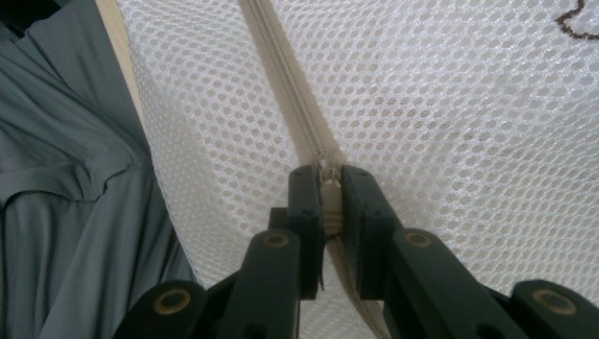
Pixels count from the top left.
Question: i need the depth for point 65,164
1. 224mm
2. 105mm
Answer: 1

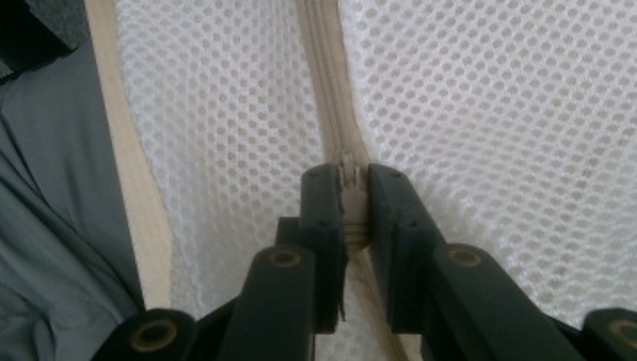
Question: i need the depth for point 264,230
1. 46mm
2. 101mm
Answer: 2

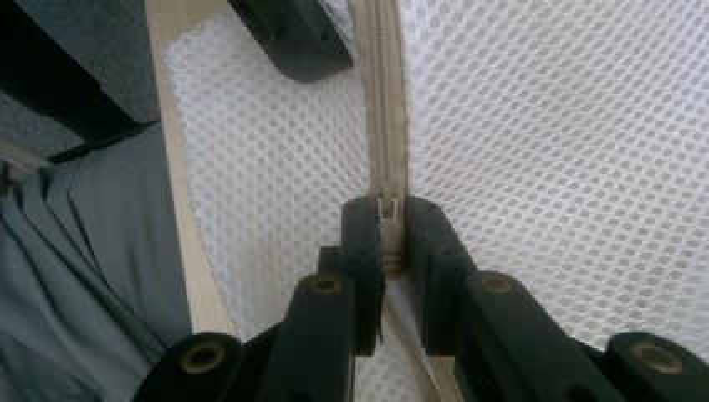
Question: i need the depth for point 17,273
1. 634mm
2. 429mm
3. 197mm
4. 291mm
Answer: 3

